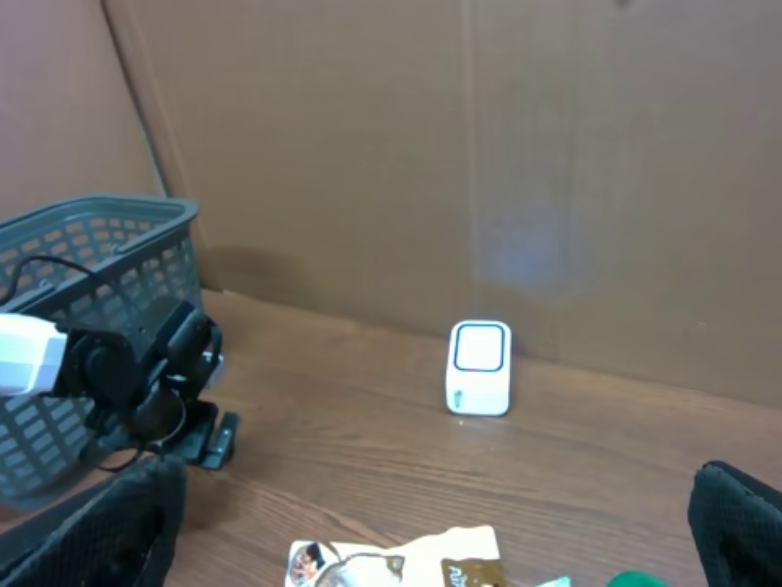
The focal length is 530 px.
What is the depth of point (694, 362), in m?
0.763
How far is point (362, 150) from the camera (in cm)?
84.4
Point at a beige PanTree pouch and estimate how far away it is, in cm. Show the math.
Location: (450, 560)
Edge pixels: (290, 556), (499, 556)
Size in the image = 499 - 290 = 209 px
Actual size ~ 22.1 cm
Depth = focal length * actual size / size in the image = 530 * 22.1 / 209 = 56.0 cm
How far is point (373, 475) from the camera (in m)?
0.691
